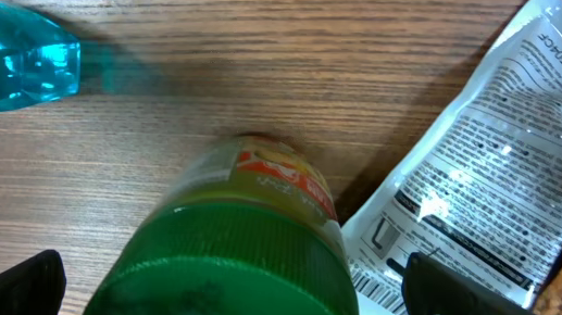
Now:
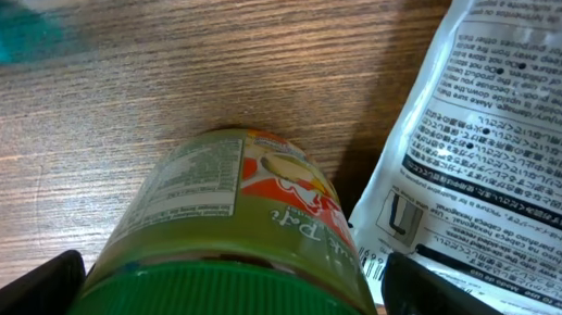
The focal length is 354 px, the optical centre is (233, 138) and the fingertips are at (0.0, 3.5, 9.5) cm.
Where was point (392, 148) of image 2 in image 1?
[390, 183]
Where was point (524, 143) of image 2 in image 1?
[484, 200]
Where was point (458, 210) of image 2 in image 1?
[426, 238]
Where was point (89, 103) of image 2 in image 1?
[166, 133]
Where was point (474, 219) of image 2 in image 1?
[435, 248]
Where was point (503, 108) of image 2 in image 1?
[476, 171]
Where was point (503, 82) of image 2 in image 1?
[481, 153]
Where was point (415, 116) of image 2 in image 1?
[414, 163]
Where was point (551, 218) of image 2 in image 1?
[488, 258]
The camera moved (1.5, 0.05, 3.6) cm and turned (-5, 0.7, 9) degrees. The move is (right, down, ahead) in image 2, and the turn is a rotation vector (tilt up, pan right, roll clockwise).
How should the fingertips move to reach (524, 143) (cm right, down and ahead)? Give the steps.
Match in image 1: (484, 200)
Lens distortion: small
Corrected for the turn = (484, 200) rotated by (5, -0.7, -9) degrees = (480, 129)
Disparity in x = 480 − 524 = -44 px
Pixels from centre = 480 − 233 = 247 px
Depth = (focal length × move right − pixels from centre × move ahead) ÷ disparity = (354 × 1.5 − 247 × 3.6) ÷ (-44) = (531 − 889.2) ÷ (-44) = -358.2 ÷ (-44) = 8.1 cm
Right of the camera = (x − centre x) × depth ÷ focal length = (524 − 233) × 8.1 ÷ 354 = 6.7 cm
Down from the camera = (y − centre y) × depth ÷ focal length = (143 − 138) × 8.1 ÷ 354 = 0.1 cm
From the fingertips = (right, down, depth) − fingertips = (6.7, 0.1, 8.1) − (0.0, 3.5, 9.5) = (6.7, -3.4, -1.4) cm
Would closing now pinch that exact spot? no
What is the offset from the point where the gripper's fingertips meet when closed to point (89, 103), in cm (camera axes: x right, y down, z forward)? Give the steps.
Match in image 1: (166, 133)
Lens distortion: small
Corrected for the turn = (166, 133) rotated by (5, -0.7, -9) degrees = (159, 113)
Disparity in x = 159 − 89 = 70 px
Pixels from centre = 159 − 233 = -74 px
Depth = (focal length × move right − pixels from centre × move ahead) ÷ disparity = (354 × 1.5 − (-74) × 3.6) ÷ 70 = (531 − (-266.4)) ÷ 70 = 797.4 ÷ 70 = 11.4 cm
Right of the camera = (x − centre x) × depth ÷ focal length = (89 − 233) × 11.4 ÷ 354 = -4.6 cm
Down from the camera = (y − centre y) × depth ÷ focal length = (103 − 138) × 11.4 ÷ 354 = -1.1 cm
From the fingertips = (right, down, depth) − fingertips = (-4.6, -1.1, 11.4) − (0.0, 3.5, 9.5) = (-4.6, -4.6, 1.9) cm
Would closing now pinch that exact spot? no
